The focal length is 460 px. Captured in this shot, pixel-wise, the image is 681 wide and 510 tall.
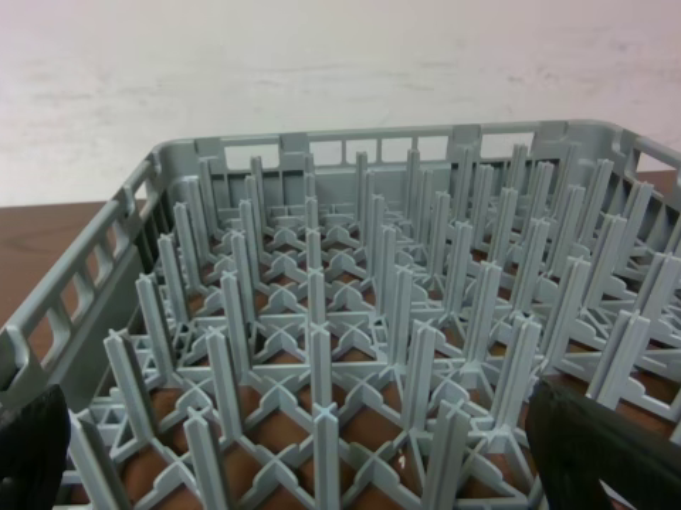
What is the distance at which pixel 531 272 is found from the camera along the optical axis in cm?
36.0

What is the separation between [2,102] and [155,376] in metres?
0.442

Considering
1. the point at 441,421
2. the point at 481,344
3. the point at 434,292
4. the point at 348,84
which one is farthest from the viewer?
the point at 348,84

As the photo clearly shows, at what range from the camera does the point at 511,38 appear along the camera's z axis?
1.794 feet

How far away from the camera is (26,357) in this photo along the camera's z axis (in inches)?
8.97

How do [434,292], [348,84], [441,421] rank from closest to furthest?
[441,421], [434,292], [348,84]

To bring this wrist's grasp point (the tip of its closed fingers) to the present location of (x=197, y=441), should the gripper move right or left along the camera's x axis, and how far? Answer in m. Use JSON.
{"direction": "left", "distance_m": 0.049}

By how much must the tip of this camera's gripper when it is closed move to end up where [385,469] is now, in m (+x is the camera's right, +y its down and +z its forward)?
(0.033, 0.079, 0.152)

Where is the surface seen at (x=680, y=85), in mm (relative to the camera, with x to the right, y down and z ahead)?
(408, -205, 595)

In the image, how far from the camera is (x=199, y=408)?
286 mm

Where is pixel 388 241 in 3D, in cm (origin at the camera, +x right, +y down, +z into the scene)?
(3.3, -1.0, 33.8)

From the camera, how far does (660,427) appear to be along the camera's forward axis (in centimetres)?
29.5

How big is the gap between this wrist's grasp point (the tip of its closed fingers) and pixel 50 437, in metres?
0.048

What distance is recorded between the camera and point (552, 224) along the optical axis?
0.469m

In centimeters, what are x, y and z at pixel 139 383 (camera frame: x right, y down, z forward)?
(-11.2, 7.2, 24.6)

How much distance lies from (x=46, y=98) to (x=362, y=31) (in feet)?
1.265

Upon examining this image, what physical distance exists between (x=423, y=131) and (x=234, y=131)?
23.0cm

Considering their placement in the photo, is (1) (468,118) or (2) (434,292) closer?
(2) (434,292)

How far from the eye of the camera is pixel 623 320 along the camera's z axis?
251mm

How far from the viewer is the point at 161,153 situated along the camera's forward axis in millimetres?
453

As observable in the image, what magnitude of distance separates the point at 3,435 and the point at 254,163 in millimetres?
418

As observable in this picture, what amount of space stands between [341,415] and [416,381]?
57mm

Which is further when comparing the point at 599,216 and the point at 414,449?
the point at 599,216

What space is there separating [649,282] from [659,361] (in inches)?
2.60

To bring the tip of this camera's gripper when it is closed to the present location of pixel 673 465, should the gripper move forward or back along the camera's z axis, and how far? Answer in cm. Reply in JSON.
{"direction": "back", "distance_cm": 2.6}

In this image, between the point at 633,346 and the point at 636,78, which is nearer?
the point at 633,346

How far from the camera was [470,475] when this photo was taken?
10.09 inches
